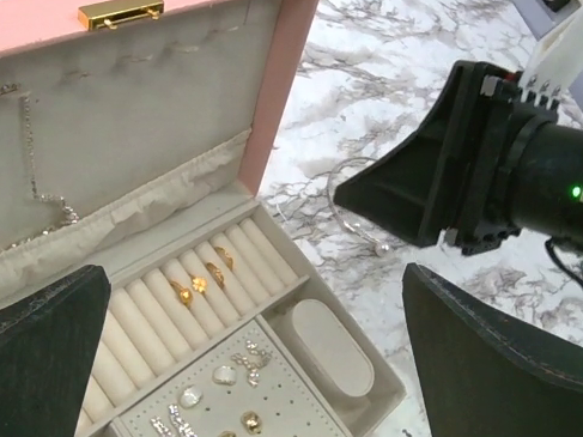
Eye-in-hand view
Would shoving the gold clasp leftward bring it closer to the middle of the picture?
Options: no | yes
no
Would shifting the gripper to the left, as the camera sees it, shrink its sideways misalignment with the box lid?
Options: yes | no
yes
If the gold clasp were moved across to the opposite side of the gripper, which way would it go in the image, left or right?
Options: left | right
right
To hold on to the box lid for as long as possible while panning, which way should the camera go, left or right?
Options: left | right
left
